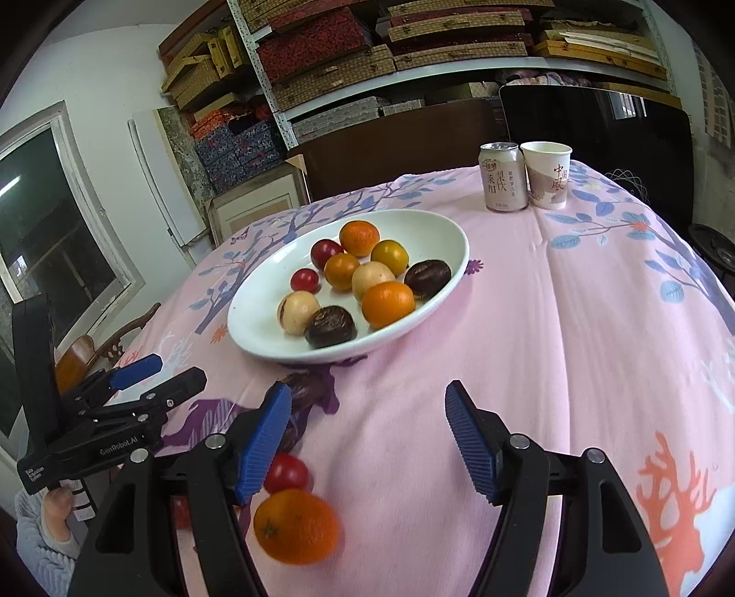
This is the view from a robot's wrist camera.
d(point (334,202), point (425,105)) (centimeters):
82
point-to-point distance point (271,335)–point (325,149) (centimeters):
108
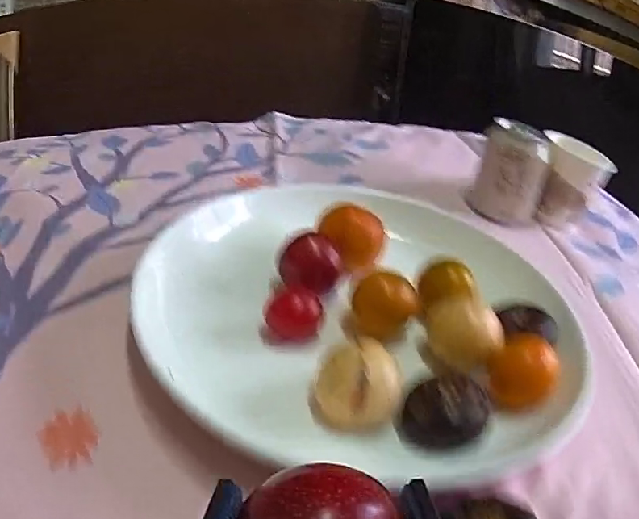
d(point (523,7), point (206,136)) (centimeters):
119
point-to-point distance point (331,18)–point (385,77) (centimeters):
19
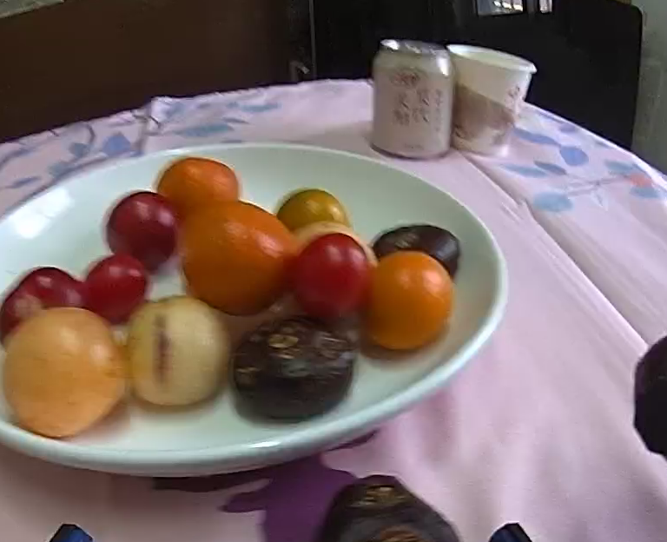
d(point (604,149), point (163,470)) (centimeters):
48
point-to-point distance point (280,426)–point (386,199) (centimeters):
17
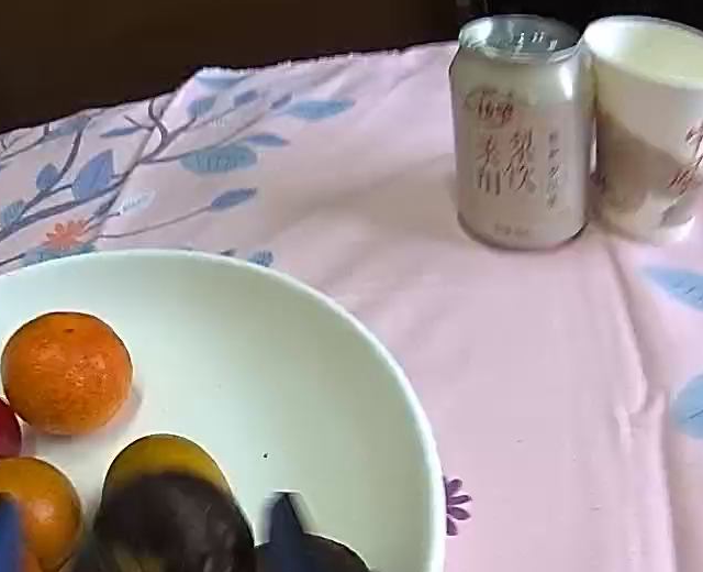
d(point (409,363), point (695,68)) (centimeters):
19
point-to-point distance point (594,138)–point (651,109) (centimeters):
4
